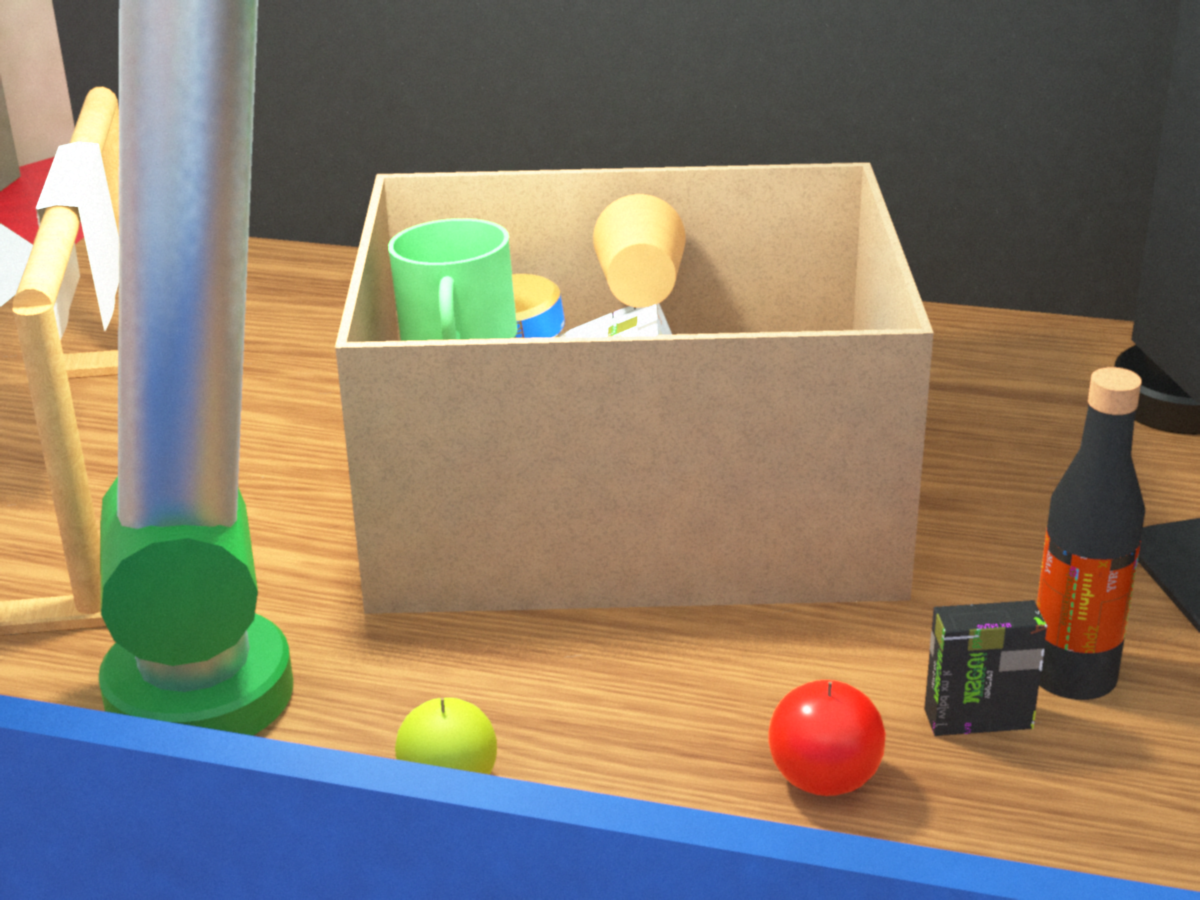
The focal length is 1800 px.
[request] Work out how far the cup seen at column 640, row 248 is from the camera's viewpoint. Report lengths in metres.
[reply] 1.373 meters, roughly.
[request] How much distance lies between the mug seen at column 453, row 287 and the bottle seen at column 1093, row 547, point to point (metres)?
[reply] Roughly 0.485 meters in a straight line.
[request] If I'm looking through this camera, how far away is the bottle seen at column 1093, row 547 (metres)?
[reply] It's roughly 1.151 meters from the lens.
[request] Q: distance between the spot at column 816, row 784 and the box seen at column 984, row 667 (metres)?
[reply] Straight line: 0.140 meters.
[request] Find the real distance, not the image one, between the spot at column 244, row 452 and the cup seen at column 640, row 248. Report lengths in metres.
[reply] The distance is about 0.392 meters.
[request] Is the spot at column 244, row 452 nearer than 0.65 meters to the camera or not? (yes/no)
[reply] No
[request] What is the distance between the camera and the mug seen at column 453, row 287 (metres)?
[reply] Around 1.307 meters.
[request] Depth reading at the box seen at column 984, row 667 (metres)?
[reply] Its depth is about 1.158 meters.
